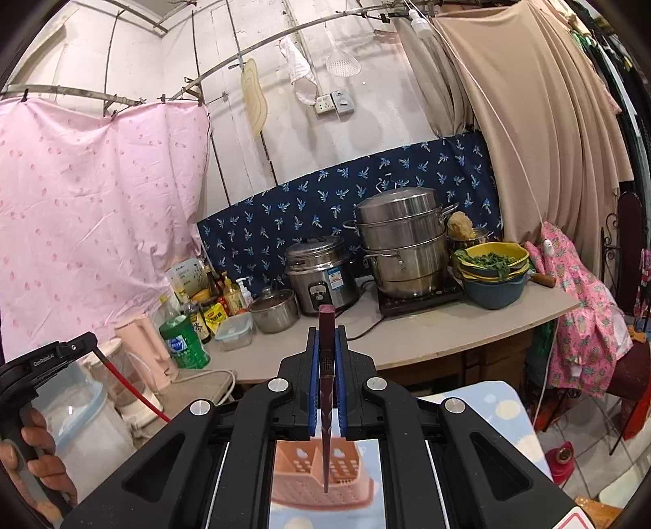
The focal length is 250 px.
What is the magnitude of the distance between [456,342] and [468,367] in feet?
0.765

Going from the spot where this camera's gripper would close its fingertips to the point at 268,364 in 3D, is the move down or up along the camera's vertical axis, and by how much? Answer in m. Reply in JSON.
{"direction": "down", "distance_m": 0.235}

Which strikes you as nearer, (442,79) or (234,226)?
(442,79)

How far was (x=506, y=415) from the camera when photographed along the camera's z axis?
1.058 ft

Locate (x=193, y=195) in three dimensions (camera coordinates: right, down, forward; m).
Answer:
(-0.671, -0.389, 1.094)

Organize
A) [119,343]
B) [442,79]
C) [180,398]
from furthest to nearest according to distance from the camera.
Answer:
[442,79] > [180,398] > [119,343]

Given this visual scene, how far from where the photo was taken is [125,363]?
522 millimetres

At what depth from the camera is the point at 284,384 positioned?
73 mm

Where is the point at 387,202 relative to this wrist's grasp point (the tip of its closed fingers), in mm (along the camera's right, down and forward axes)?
(169, -236, 542)

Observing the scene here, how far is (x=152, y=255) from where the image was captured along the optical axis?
2.935ft

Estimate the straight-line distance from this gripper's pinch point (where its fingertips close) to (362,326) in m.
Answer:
0.667

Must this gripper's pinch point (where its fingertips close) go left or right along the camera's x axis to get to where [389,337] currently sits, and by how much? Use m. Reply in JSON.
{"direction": "right", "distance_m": 0.174}

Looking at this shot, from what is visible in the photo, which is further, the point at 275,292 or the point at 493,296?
the point at 275,292

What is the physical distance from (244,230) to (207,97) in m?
0.835

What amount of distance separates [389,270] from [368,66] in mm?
1022

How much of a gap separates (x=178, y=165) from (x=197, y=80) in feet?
1.522

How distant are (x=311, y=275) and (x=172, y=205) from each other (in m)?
0.721

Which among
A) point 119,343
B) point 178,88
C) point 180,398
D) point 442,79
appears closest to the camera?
point 119,343

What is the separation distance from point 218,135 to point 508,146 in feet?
4.527

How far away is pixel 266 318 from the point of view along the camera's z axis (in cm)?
88.3

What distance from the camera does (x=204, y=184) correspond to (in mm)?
1191

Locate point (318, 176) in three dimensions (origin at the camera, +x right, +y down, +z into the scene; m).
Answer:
(-0.035, -0.411, 1.018)

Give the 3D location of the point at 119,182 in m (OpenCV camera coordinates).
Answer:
(-0.841, -0.369, 0.710)

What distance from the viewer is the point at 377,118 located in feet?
3.298

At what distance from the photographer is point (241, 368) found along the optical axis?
2.359 feet

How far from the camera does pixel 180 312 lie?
3.251 feet

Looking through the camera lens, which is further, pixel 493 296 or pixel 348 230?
pixel 348 230
